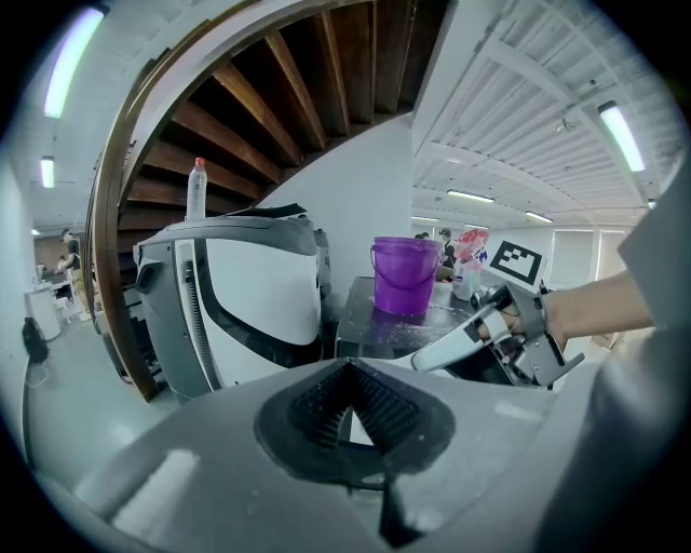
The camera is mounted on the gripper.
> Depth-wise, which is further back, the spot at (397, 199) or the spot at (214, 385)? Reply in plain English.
The spot at (397, 199) sits farther back.
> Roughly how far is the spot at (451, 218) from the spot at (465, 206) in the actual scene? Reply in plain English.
It's about 48 centimetres.
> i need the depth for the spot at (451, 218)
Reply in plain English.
About 370 centimetres from the camera.
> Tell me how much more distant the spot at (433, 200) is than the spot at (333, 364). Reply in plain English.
Something like 337 centimetres.
